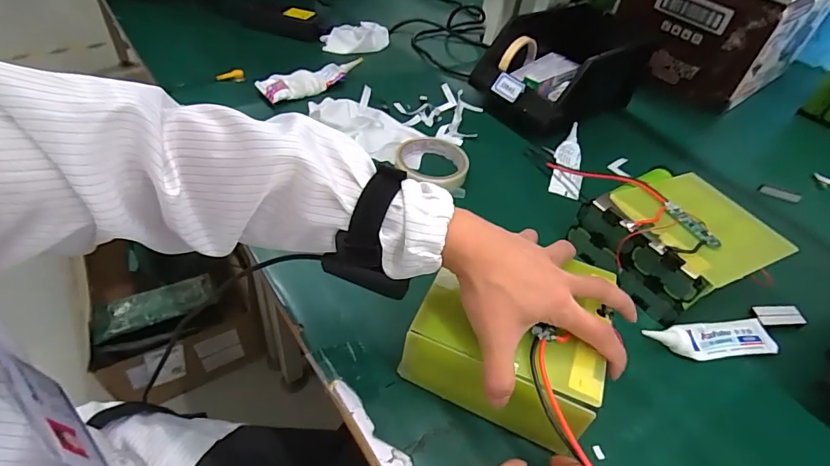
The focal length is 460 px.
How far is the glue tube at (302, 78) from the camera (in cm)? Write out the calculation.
Edges: (254, 83), (363, 60)
True span ≈ 16.8 cm
Apparent span = √((363 − 254)² + (83 − 60)²) = 111 px
Distance = focal length × true span / apparent span = 460 × 16.8 / 111 = 69.6 cm
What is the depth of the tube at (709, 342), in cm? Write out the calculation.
Edges: (642, 334), (761, 324)
True span ≈ 11.5 cm
Apparent span = √((761 − 642)² + (334 − 324)²) = 119 px
Distance = focal length × true span / apparent span = 460 × 11.5 / 119 = 44.5 cm
